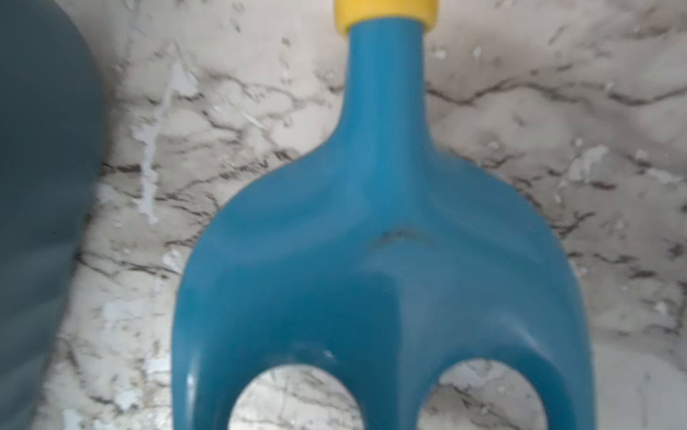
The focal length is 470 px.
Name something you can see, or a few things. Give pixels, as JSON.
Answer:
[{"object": "rake", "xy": [379, 240]}]

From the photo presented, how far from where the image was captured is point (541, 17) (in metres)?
0.123

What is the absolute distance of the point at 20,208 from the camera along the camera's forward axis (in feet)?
0.302

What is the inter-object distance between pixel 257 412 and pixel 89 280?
62 millimetres

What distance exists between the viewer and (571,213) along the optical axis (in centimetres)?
12.5

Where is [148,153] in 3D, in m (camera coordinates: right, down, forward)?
(-0.057, -0.017, 0.132)

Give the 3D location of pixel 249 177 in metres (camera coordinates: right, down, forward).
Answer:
(-0.027, -0.010, 0.130)

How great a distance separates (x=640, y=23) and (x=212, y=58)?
0.107 metres

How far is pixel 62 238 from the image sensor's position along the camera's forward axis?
0.385ft

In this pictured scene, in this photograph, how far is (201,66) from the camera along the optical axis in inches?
5.08

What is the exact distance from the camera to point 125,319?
135 mm

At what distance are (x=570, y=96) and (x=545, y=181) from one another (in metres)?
0.020

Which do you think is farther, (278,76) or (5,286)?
(278,76)

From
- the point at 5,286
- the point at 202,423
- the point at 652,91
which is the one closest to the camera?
the point at 202,423

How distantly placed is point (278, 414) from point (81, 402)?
6.2 cm

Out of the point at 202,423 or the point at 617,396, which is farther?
the point at 617,396

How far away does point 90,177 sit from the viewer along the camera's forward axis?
0.122 m

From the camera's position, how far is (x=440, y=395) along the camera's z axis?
130mm
